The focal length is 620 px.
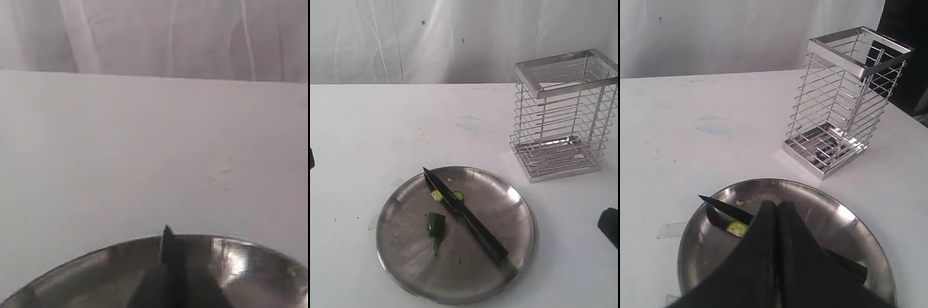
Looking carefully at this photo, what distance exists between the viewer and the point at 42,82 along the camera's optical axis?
1.03 m

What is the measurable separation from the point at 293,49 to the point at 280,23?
0.04 metres

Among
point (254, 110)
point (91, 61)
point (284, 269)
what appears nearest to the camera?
point (284, 269)

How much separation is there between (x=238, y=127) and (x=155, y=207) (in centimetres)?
18.2

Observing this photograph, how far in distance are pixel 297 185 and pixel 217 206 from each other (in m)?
0.08

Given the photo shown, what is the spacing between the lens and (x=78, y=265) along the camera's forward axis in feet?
1.61

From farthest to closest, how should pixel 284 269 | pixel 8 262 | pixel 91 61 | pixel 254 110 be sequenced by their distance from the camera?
1. pixel 91 61
2. pixel 254 110
3. pixel 8 262
4. pixel 284 269

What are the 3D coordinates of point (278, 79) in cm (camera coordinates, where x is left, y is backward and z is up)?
(-18.5, -91.6, 11.0)

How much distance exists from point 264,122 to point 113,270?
30.5cm

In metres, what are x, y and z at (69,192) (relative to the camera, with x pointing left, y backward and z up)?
(0.088, -0.649, -0.041)

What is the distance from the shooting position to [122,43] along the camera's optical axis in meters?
1.09

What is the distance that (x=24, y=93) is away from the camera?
3.254 ft

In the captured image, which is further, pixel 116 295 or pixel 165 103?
pixel 165 103

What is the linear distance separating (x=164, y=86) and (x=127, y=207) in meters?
0.34

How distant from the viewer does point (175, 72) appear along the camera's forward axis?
1036 millimetres

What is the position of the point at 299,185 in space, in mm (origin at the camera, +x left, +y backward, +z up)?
(-135, -570, -29)

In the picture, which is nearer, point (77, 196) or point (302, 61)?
point (77, 196)

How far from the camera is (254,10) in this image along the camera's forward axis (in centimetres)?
89.6

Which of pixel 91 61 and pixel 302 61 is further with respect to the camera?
pixel 91 61

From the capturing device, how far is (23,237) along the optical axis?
58.6cm

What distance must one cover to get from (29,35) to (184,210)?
0.79 m

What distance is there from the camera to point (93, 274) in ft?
1.58

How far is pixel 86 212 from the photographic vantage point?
60.4 centimetres
